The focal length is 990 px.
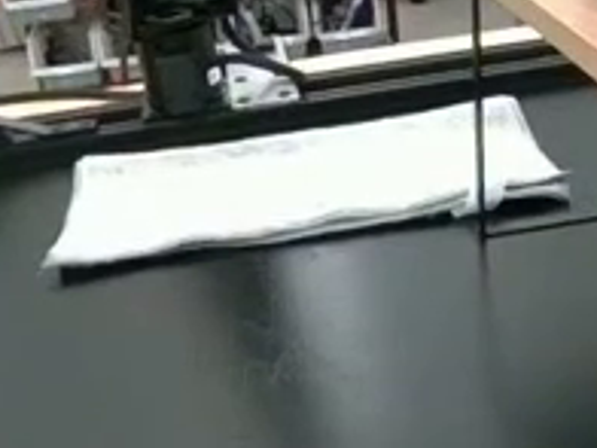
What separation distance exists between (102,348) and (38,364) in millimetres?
31

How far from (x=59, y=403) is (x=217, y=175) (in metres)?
0.239

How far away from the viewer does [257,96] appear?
2.449ft

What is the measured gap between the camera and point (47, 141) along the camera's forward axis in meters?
0.732

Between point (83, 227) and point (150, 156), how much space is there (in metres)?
0.102

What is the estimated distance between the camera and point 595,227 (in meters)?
0.532

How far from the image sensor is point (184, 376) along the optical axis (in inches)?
18.04

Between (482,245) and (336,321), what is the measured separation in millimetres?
103

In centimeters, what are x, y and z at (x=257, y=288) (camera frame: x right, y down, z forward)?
(-2.1, 3.5, 52.6)

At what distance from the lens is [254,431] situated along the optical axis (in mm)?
410

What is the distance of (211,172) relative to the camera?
2.172 ft

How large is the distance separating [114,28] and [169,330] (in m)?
0.324

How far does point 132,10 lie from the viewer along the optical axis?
0.709 metres

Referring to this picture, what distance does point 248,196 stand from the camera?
618mm

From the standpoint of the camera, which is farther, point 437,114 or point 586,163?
point 437,114

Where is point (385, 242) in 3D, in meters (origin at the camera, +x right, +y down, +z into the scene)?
(0.050, 0.011, 0.553)

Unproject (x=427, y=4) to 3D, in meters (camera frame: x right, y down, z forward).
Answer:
(0.477, -0.783, 3.621)

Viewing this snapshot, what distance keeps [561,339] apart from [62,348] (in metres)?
0.244

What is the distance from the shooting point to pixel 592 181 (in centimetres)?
58.5

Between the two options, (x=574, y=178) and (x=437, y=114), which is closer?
(x=574, y=178)
